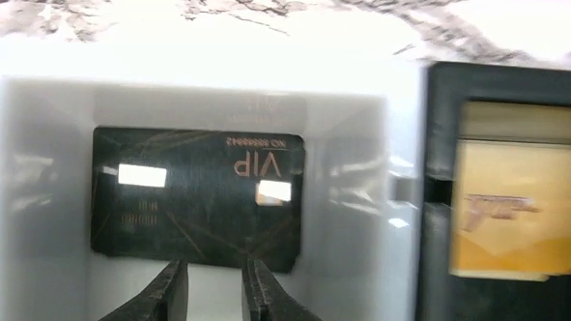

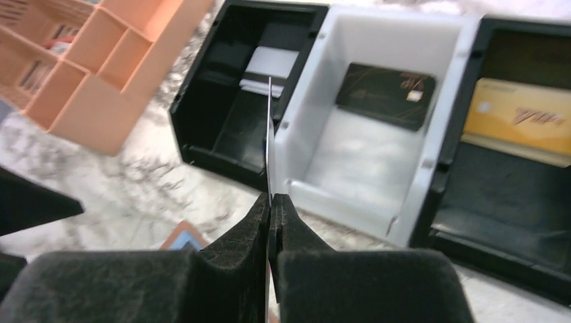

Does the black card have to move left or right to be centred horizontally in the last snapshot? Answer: left
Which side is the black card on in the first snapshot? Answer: left
